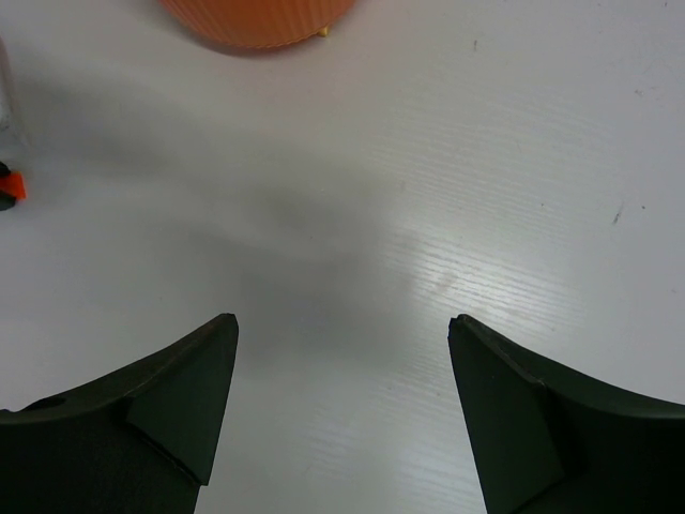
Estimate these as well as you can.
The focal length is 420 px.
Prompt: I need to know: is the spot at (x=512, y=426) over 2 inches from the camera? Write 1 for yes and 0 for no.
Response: 1

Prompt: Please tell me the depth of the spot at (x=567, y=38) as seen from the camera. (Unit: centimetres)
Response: 24.7 centimetres

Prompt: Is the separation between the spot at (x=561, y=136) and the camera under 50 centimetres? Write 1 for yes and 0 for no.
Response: 1

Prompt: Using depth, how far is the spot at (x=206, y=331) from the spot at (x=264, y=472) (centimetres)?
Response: 18.3 centimetres

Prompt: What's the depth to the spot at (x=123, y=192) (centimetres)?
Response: 26.0 centimetres

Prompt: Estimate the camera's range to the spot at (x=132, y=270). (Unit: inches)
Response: 10.3 inches

